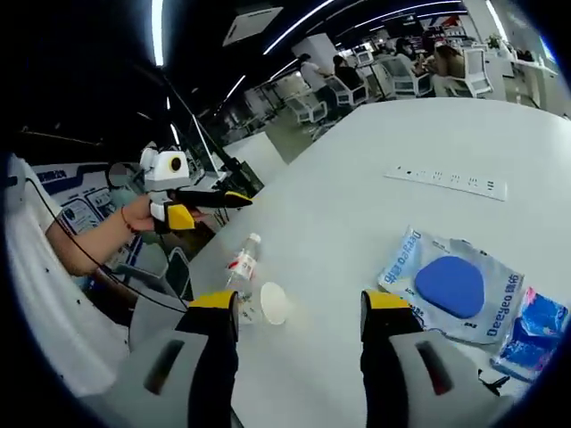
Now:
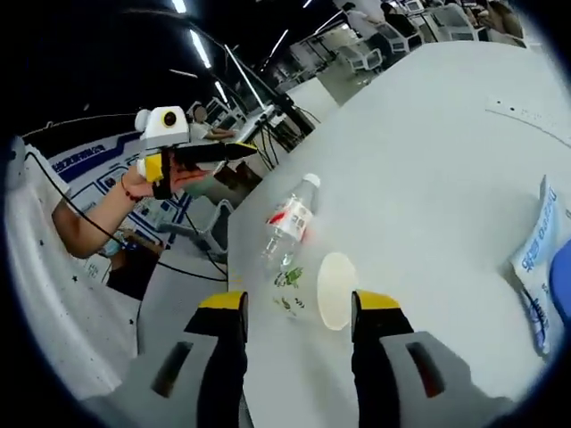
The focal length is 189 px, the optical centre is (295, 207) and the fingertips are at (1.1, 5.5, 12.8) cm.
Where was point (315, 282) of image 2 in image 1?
[259, 300]
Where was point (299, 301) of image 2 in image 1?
[252, 309]
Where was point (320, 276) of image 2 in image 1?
[263, 294]
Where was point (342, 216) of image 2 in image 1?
[275, 261]
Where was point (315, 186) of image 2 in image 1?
[257, 243]
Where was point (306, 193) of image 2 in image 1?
[251, 247]
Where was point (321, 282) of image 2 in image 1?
[264, 296]
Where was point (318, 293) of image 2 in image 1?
[262, 305]
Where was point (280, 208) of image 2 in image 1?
[234, 257]
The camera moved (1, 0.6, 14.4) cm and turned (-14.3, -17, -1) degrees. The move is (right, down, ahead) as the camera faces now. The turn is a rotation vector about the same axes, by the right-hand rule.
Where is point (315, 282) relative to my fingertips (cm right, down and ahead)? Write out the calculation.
In image 1: (259, 300)
Lens distortion: too large to triangulate
Depth by eye ≈ 14.5 cm
Right of the camera ≈ 1.6 cm
Down from the camera ≈ 6.1 cm
Offset = (right, down, depth) − fingertips = (1.6, 6.1, 14.5) − (1.1, 5.5, 12.8) = (0.5, 0.6, 1.7) cm
Would closing now pinch that exact spot? no
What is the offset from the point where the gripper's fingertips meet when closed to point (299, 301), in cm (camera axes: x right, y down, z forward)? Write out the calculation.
In image 1: (252, 309)
Lens distortion: too large to triangulate
Depth by eye ≈ 15.1 cm
Right of the camera ≈ 0.3 cm
Down from the camera ≈ 8.3 cm
Offset = (right, down, depth) − fingertips = (0.3, 8.3, 15.1) − (1.1, 5.5, 12.8) = (-0.8, 2.8, 2.3) cm
Would closing now pinch that exact spot? no
